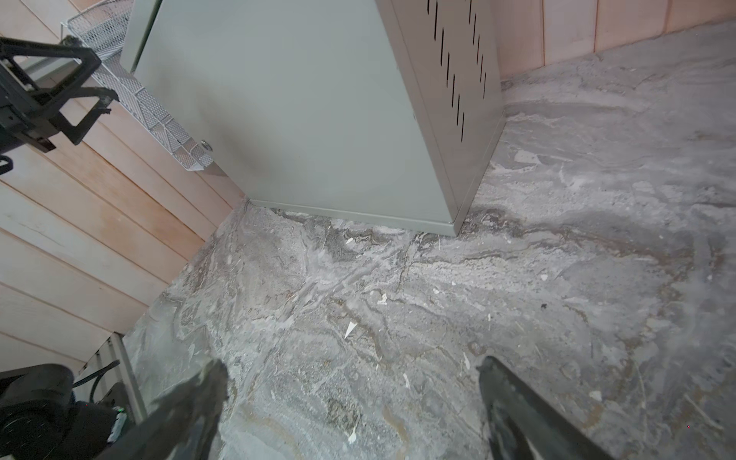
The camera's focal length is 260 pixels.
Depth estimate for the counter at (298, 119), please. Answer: Looks like 11.8 inches.
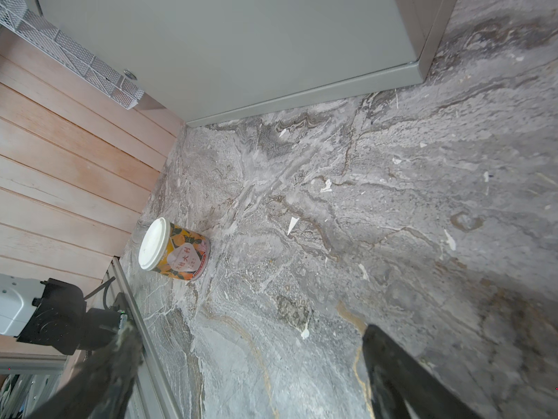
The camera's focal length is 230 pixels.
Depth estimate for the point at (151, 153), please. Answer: Looks like 26.9 inches.
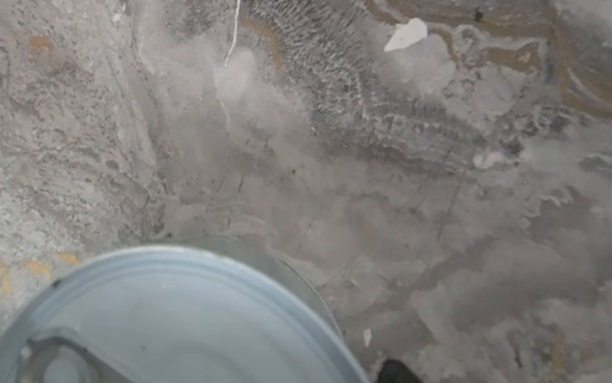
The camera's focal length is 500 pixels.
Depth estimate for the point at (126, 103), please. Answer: Looks like 5.8 inches.
